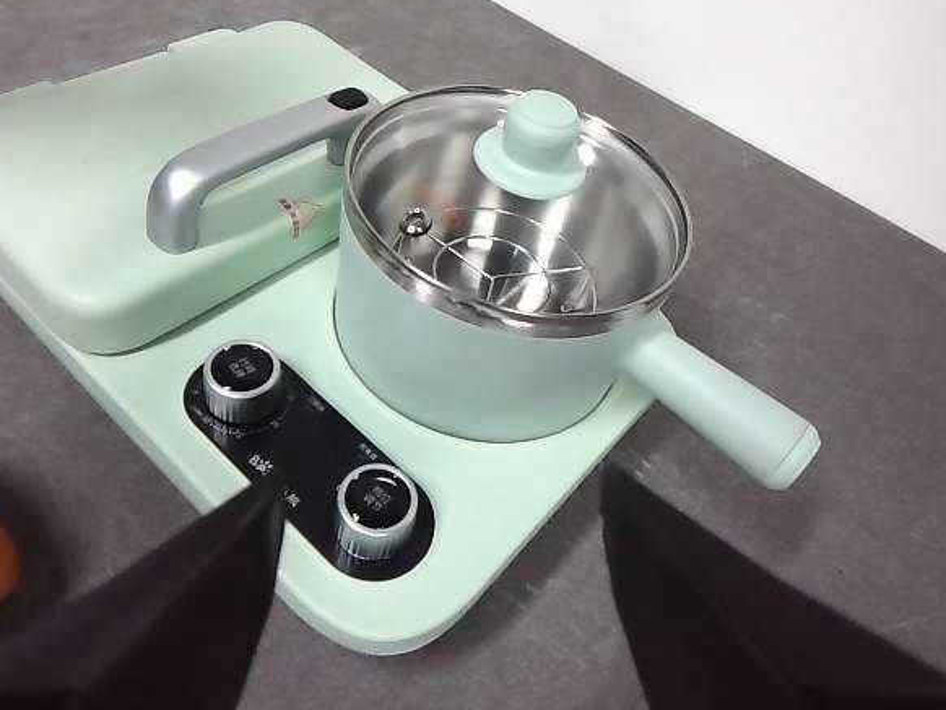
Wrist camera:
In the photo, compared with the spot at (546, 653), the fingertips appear higher.
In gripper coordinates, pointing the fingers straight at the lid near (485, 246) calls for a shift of 0.02 metres to the right and 0.03 metres down.
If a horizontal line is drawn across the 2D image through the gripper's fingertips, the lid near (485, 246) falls above it.
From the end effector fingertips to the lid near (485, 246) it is 0.28 metres.
